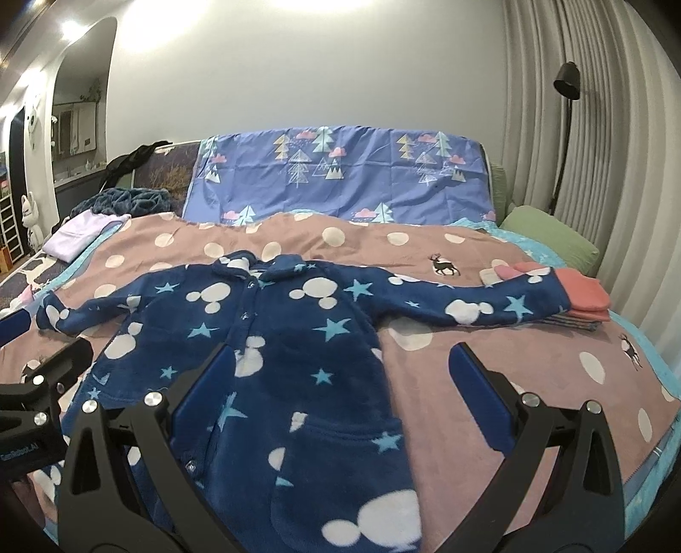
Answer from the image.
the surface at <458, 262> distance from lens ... 0.710 meters.
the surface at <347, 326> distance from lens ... 0.369 meters.
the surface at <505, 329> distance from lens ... 0.351 meters.
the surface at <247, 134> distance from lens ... 1.130 meters.
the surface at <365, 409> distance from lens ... 0.246 meters.
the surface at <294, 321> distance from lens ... 0.389 meters.
